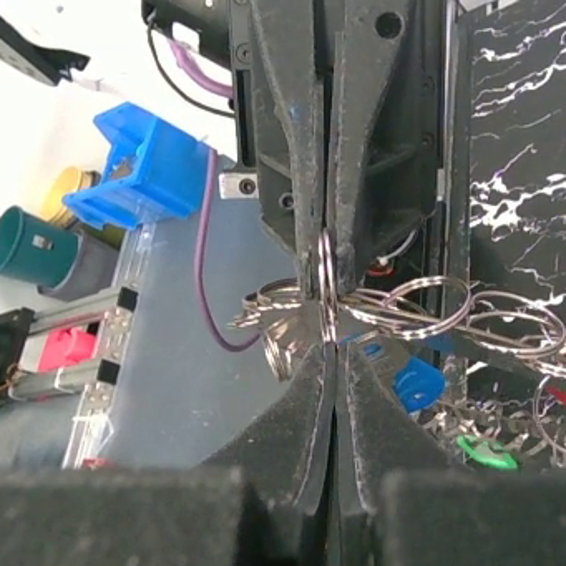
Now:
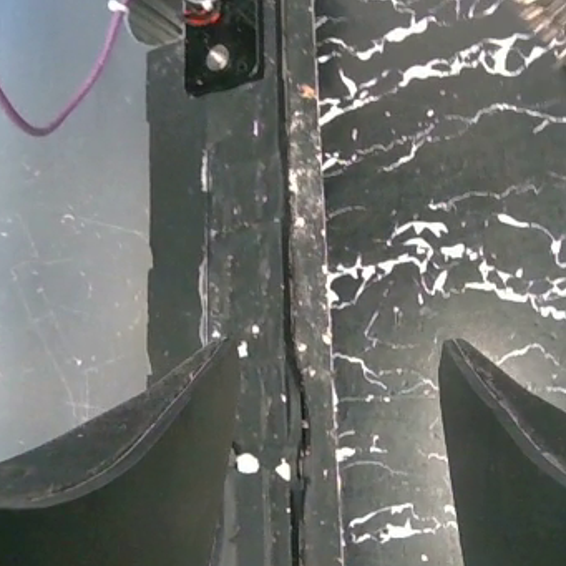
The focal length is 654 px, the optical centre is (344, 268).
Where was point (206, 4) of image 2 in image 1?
[383, 260]
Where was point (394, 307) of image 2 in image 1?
hidden
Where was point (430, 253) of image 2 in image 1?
hidden
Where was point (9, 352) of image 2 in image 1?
hidden
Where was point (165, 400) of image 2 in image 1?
on the gripper
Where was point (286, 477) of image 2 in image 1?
out of view
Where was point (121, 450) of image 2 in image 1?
on the gripper
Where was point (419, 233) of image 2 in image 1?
hidden
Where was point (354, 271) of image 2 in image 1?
hidden
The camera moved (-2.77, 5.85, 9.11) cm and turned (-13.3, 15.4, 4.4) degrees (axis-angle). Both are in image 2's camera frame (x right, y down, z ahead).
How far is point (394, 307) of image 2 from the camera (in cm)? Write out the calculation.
Same point in image 1: hidden, so can't triangulate
Estimated depth ≈ 41.1 cm
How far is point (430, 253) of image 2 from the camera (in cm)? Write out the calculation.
Same point in image 1: hidden, so can't triangulate
Estimated depth ≈ 40.7 cm
